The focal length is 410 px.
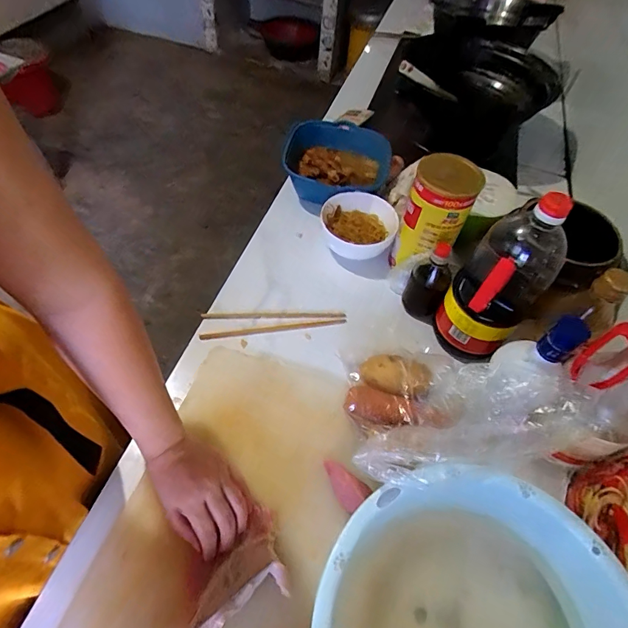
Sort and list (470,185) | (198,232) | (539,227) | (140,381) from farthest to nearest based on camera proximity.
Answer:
(198,232), (470,185), (539,227), (140,381)

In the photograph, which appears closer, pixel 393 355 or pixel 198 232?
pixel 393 355

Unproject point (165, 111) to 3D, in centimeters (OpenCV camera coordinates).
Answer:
(-80.4, -110.1, 221.3)

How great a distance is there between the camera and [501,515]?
0.455m

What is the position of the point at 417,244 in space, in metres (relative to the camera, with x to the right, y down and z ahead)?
(0.174, -0.116, 0.688)

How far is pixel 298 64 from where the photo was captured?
222.3 cm

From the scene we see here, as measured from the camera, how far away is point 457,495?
1.523 feet

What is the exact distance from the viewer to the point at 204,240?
1.641m

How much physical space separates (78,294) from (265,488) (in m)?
0.326

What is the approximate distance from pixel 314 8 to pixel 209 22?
1.995 feet

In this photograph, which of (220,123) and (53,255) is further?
(220,123)

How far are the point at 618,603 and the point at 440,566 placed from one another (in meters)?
0.165

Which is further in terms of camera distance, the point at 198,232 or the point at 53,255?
the point at 198,232

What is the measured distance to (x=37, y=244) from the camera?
0.303 meters

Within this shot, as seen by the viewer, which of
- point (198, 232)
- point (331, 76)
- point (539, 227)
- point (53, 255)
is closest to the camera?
point (53, 255)

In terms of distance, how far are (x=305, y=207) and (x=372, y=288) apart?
225 mm

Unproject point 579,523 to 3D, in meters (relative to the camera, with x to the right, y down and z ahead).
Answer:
(0.271, 0.214, 0.417)

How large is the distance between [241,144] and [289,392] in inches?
72.63

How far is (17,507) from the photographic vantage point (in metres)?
0.353

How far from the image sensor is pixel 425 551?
1.507 ft

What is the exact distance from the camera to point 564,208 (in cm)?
45.5

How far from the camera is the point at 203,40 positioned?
2.224 m

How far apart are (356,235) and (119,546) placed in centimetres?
58.9
